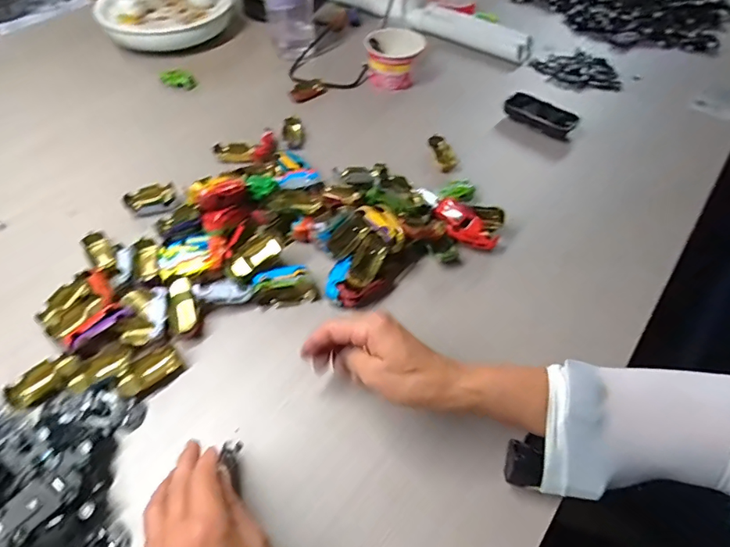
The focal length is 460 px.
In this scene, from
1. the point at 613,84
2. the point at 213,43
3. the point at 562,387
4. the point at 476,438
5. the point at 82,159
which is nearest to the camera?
the point at 562,387

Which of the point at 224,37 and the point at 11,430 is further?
the point at 224,37

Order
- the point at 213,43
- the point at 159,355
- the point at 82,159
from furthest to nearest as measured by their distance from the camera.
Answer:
1. the point at 213,43
2. the point at 82,159
3. the point at 159,355

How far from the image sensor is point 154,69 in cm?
81.6

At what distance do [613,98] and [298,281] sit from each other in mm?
615

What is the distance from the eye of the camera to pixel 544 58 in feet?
2.76

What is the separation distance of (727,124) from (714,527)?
55.1 centimetres

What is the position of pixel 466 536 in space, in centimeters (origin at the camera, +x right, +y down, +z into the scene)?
(8.4, 21.8, 38.2)

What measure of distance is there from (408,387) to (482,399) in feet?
0.19

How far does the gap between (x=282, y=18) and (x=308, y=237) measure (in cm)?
51.6

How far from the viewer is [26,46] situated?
0.88 m

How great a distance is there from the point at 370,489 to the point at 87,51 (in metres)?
0.92

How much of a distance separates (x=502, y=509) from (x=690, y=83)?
72.3 cm

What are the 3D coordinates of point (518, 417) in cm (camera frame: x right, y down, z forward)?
(11.8, 11.2, 36.0)

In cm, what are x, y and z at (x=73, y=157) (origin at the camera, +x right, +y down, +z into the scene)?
(-43.9, -17.3, 67.7)

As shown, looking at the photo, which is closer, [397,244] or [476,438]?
[476,438]

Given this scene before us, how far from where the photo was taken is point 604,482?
0.36 m

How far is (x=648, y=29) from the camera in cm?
82.7

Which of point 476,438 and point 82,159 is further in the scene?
point 82,159

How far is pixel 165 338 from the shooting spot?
462mm

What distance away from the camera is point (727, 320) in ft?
3.25

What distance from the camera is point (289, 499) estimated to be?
39.6 cm

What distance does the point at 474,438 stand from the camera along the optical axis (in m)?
0.41
